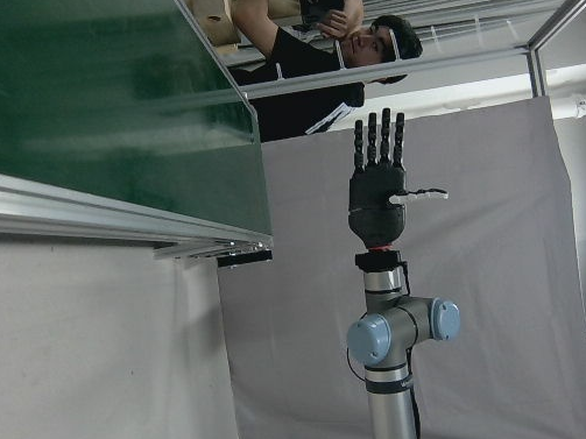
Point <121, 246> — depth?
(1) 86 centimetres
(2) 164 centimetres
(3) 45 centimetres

1

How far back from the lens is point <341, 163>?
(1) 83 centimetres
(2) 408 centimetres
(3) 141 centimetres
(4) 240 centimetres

3

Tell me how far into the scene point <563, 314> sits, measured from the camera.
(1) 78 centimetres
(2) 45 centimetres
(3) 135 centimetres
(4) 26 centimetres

3

